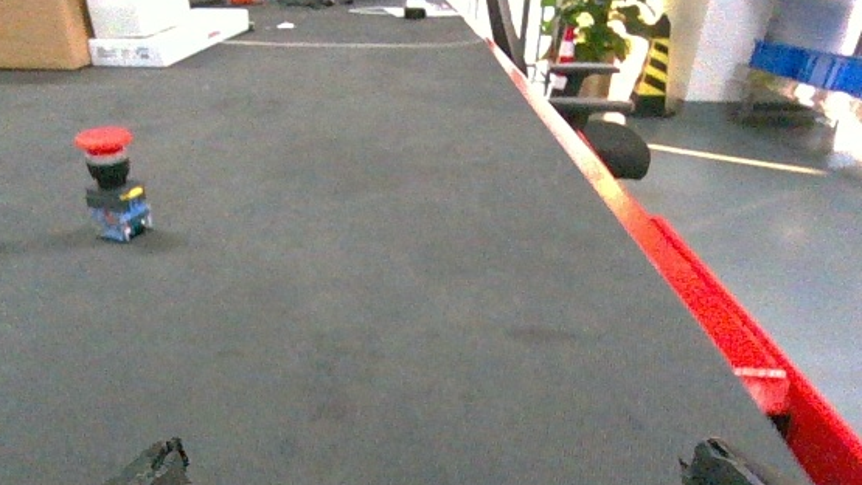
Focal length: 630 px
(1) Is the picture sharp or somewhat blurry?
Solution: Somewhat blurry and grainy
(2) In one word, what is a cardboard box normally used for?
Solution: Storage
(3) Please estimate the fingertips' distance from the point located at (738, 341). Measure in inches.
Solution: 14.1 in.
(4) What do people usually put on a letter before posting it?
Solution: A postage stamp
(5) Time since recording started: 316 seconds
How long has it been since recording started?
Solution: It has been 316 seconds since recording started.
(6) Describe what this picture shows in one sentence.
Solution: A red-topped push button stands on a large dark grey work surface with a red edge, with boxes at the far end and a workshop-like floor to the right.
